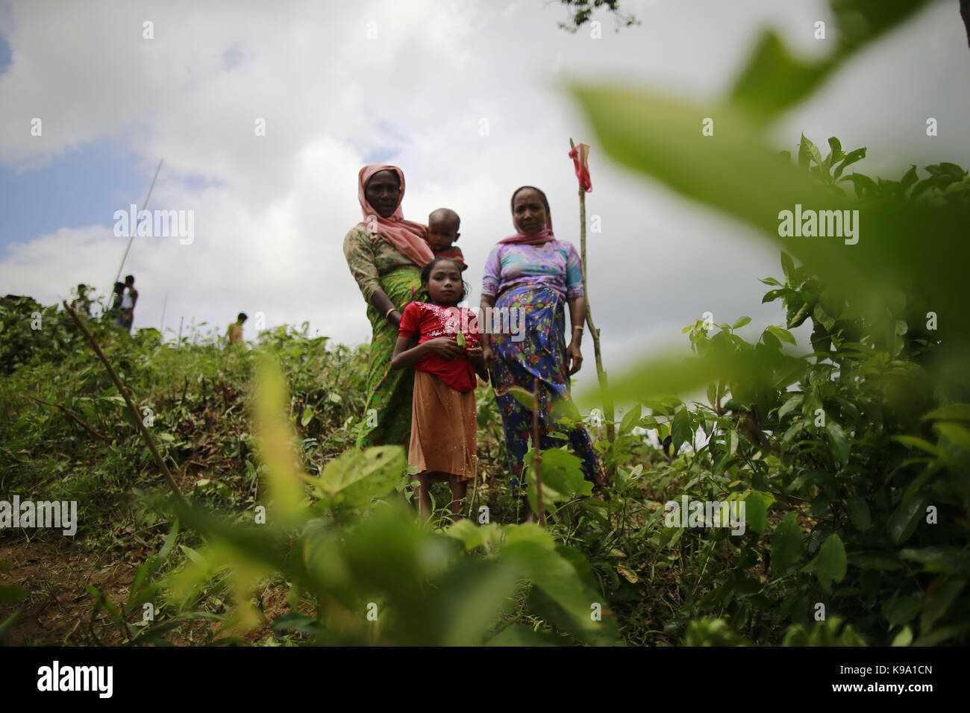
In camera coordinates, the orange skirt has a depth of 3.37 meters.
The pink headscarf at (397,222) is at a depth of 3.90 meters.
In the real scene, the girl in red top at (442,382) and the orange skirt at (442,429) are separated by 0.22 meters, point to point.
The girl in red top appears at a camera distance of 3.39 meters.
